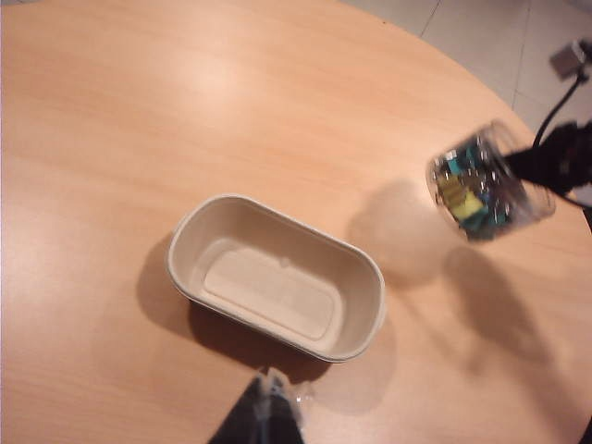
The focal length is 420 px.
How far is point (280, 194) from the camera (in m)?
0.473
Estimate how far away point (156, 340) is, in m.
0.348
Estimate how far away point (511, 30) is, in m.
2.691
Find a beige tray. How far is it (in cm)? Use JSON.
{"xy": [241, 258], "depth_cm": 40.7}
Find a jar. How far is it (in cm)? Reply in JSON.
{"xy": [475, 190], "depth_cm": 36.1}
